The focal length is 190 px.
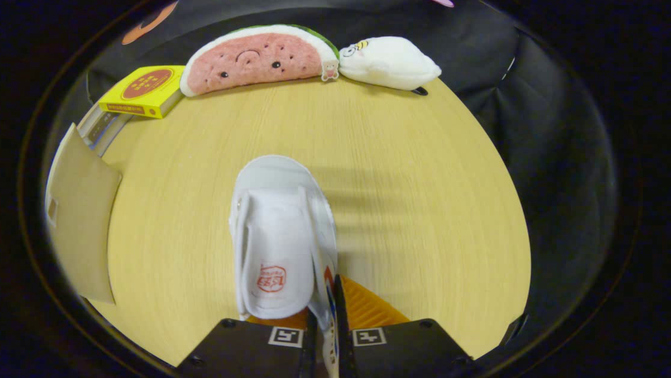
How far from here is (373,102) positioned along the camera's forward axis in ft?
1.043

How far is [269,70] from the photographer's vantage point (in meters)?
0.261

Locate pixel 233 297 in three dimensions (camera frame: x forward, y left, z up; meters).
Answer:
(0.130, 0.093, -0.113)

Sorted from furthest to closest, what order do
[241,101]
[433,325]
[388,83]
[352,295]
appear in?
[388,83], [241,101], [352,295], [433,325]

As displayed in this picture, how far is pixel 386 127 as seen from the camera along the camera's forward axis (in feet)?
0.940

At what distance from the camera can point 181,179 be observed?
184mm

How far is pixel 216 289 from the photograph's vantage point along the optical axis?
13.0cm

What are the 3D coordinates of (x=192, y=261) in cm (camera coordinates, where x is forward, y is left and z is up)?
(13.9, 14.3, -8.1)

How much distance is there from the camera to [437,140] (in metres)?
0.296

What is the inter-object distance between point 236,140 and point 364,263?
0.769ft

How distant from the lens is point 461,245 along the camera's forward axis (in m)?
0.200

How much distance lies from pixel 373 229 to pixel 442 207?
0.109m

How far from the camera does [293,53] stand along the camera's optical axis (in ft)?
0.795

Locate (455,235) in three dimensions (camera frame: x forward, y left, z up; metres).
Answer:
(0.207, -0.156, -0.067)

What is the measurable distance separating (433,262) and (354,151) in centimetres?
18.5

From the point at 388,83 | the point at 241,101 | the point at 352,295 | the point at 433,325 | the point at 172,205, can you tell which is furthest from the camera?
the point at 388,83

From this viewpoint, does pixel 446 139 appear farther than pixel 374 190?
Yes

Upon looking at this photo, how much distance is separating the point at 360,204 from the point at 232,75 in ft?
1.060

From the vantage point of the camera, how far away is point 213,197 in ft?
0.595

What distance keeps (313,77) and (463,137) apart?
34.2cm

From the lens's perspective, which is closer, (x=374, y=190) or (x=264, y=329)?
(x=264, y=329)

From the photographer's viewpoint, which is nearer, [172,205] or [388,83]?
[172,205]

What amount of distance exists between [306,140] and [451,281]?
275 mm
